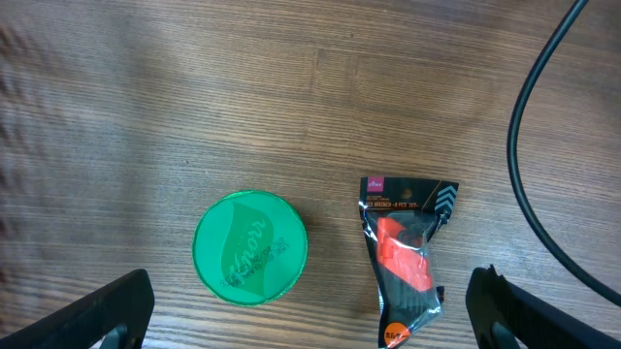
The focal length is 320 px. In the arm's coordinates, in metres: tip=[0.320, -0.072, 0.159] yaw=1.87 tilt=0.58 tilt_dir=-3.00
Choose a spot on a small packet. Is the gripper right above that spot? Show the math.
Small packet: at (406, 205)
Where the gripper would land: (293, 251)
Error right in the image ≈ 0.099 m
Error up in the image ≈ 0.029 m
Image right, in the arm's axes = (cos(yaw), sin(yaw)) = (cos(1.87), sin(1.87)) = (-0.295, 0.956)
Image up, in the arm's axes = (-sin(yaw), cos(yaw)) = (-0.956, -0.295)
Move = error right × image right + error up × image up = 0.099 × (-0.295, 0.956) + 0.029 × (-0.956, -0.295) = (-0.057, 0.086) m
Target = tip + move = (0.320, -0.072) + (-0.057, 0.086) = (0.263, 0.014) m
Distance to move = √((-0.057)² + 0.086²) = 0.103 m
Lined up (within 0.02 m)? 0.103 ≥ 0.02, so no
